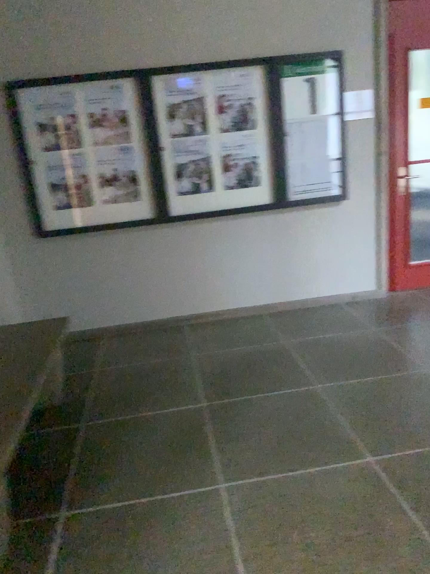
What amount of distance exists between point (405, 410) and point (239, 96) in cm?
253

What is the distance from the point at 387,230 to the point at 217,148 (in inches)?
65.9

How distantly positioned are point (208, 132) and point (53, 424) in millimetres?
2363

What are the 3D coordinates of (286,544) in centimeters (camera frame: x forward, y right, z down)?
(173, 26, 96)

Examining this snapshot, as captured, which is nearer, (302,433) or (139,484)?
(139,484)

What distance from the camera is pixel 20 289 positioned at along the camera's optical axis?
3762 mm

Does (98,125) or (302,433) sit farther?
(98,125)

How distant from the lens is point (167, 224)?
3.85 m

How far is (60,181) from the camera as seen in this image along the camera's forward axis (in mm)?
3613

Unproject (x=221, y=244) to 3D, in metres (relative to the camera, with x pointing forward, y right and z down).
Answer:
(3.95, 0.06, -0.30)

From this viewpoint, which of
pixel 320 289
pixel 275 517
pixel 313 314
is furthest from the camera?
pixel 320 289

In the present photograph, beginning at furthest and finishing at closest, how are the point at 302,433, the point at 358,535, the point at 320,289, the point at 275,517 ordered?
1. the point at 320,289
2. the point at 302,433
3. the point at 275,517
4. the point at 358,535

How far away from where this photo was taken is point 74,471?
224 centimetres

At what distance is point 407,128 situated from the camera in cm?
397

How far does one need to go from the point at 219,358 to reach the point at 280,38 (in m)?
2.43

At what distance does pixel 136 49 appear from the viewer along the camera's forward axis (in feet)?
11.4

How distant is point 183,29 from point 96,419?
9.09 ft

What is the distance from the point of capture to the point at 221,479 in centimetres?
209

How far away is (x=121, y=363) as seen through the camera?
3350 millimetres

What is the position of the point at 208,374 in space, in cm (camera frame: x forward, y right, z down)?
(307, -4, 60)

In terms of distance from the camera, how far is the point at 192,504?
77.2 inches

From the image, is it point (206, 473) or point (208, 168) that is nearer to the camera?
point (206, 473)

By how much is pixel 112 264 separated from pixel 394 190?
2.47 metres
